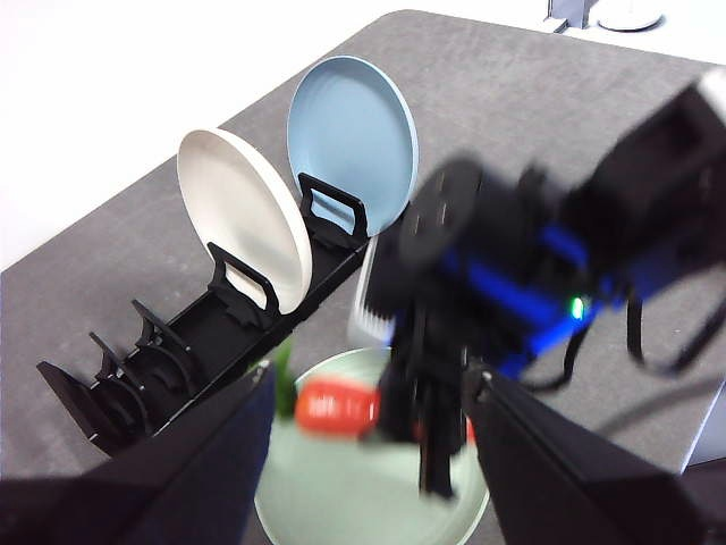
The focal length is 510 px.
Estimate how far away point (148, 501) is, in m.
0.07
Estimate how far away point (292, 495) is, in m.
0.44
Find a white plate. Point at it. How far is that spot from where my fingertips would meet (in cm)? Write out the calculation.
Where the fingertips would meet: pixel (371, 377), depth ≈ 13.3 cm
White plate: pixel (244, 217), depth ≈ 55.3 cm
Forward = object depth - fingertip depth = 55.3 - 13.3 = 42.0 cm
Right of the fingertips ≈ -13.6 cm
Down from the fingertips ≈ -8.7 cm
Distance = √(forward² + right² + down²) = √(42.0² + (-13.6)² + (-8.7)²) = 45.0 cm
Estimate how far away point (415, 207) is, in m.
0.27
